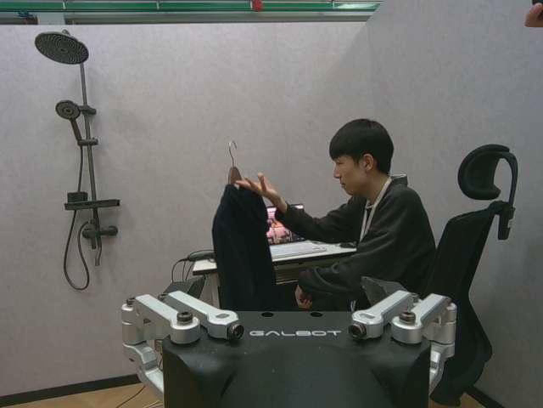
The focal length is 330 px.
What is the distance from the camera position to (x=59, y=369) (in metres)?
1.968

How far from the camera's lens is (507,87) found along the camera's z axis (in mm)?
1267

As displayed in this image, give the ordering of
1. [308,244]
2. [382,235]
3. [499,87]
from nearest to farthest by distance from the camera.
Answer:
[382,235], [499,87], [308,244]

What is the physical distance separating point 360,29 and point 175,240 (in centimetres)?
187.0

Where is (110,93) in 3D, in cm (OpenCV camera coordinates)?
(-95.6, -68.9, 201.0)

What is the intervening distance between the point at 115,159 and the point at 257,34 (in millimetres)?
1201

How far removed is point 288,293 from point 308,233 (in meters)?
0.485

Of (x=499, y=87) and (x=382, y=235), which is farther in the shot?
(x=499, y=87)

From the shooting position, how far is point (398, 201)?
1.038 m

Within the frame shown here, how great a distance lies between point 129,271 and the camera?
2029 millimetres

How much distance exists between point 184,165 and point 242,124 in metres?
0.450

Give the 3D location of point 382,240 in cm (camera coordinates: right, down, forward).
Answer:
(35.7, 10.8, 103.4)

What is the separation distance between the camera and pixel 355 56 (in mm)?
2251

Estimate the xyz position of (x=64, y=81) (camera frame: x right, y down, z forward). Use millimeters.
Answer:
(-1214, -748, 1969)

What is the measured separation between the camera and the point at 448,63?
1.550 meters

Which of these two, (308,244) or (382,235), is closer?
(382,235)

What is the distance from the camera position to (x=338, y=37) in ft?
7.319

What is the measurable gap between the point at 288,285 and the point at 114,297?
3.620 feet

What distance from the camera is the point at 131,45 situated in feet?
6.649

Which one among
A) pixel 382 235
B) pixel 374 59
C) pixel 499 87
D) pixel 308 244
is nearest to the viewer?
pixel 382 235

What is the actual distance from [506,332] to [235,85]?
6.334ft

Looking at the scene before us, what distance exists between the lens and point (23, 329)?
1936mm

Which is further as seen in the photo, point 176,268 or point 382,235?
point 176,268
